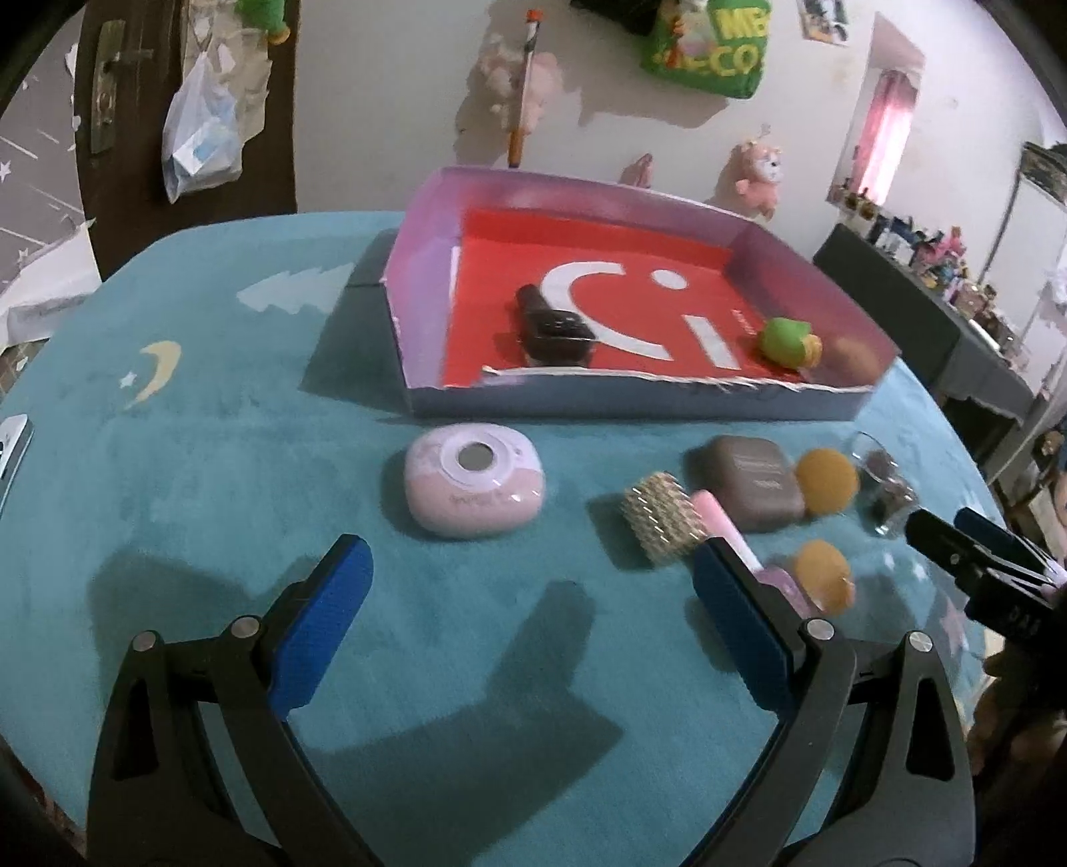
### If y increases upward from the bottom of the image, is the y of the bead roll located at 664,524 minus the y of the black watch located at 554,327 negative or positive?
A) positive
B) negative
B

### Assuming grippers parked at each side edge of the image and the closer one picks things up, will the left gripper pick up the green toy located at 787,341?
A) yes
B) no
B

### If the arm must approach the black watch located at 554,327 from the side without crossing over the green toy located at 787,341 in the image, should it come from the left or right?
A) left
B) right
A

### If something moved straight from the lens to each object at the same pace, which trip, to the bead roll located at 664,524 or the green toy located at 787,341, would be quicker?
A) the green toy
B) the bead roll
B

